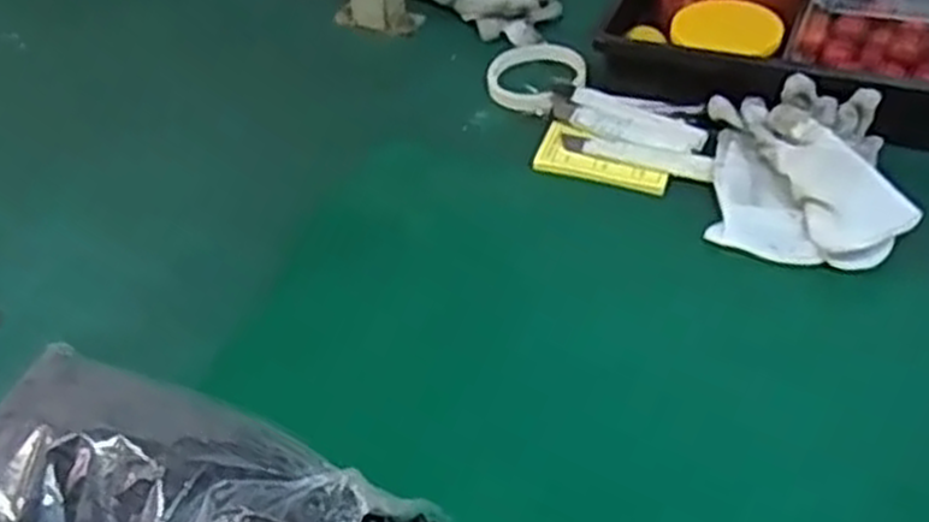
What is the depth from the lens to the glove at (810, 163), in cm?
70.1
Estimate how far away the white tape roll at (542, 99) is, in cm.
84.7
